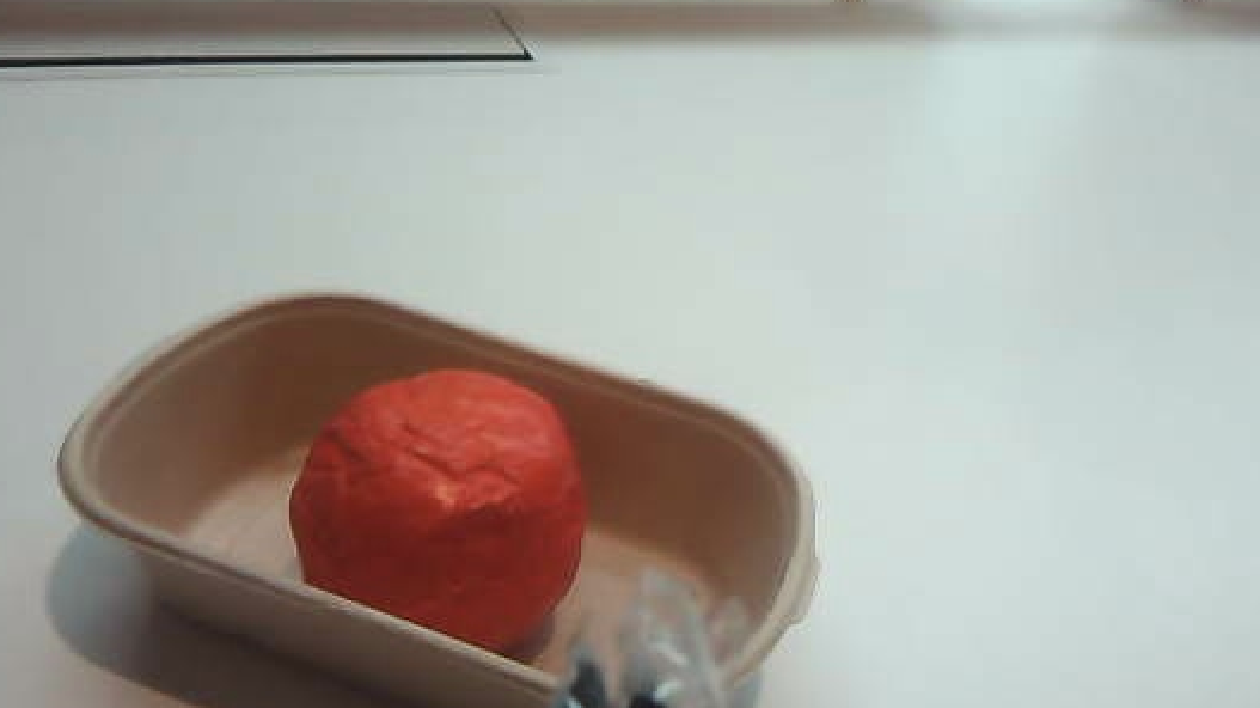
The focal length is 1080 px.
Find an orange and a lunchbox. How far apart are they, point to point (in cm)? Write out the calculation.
Orange: at (438, 505), depth ≈ 25.1 cm
Lunchbox: at (111, 486), depth ≈ 27.6 cm
Offset across the image ≈ 8.9 cm
Depth offset = 27.6 − 25.1 = 2.5 cm
Distance = √(offset across the image² + depth offset²) = √(8.9² + 2.5²) = 9.2 cm
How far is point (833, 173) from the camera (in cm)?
58.5
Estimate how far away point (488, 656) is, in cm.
23.7
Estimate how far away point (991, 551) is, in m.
0.357
